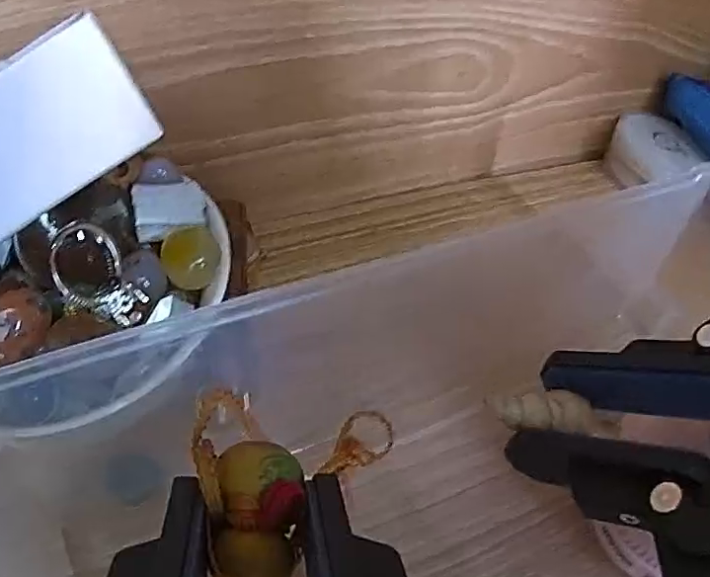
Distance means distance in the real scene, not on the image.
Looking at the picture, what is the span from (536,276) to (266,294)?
9.0 cm

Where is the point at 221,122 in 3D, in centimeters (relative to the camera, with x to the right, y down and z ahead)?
(-4.8, -6.3, 21.8)

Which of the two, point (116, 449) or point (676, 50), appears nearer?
point (116, 449)

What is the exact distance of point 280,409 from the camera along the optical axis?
17.1 cm

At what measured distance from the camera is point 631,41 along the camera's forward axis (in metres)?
0.29

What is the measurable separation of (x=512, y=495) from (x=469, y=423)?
0.03 metres

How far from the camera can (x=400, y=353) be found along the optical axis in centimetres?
17.3

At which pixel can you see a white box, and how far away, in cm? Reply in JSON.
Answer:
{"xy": [8, 160], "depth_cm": 11.4}

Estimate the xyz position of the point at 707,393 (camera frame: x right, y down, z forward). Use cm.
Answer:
(8.5, 2.3, 12.7)

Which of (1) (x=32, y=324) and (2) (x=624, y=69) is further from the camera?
(2) (x=624, y=69)

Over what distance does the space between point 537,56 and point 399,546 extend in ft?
0.74

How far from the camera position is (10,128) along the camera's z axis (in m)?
0.11

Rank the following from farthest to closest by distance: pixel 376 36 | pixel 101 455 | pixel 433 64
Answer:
pixel 433 64, pixel 376 36, pixel 101 455

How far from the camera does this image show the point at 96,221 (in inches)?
5.98

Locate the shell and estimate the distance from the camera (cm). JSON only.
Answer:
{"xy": [540, 411], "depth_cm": 15.1}

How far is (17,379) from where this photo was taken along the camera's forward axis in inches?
4.29

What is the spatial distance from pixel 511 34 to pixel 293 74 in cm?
10.5

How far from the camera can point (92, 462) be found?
146 millimetres

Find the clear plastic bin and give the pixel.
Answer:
[359,306]

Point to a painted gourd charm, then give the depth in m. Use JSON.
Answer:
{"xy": [255, 495], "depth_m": 0.107}

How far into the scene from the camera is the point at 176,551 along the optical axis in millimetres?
87
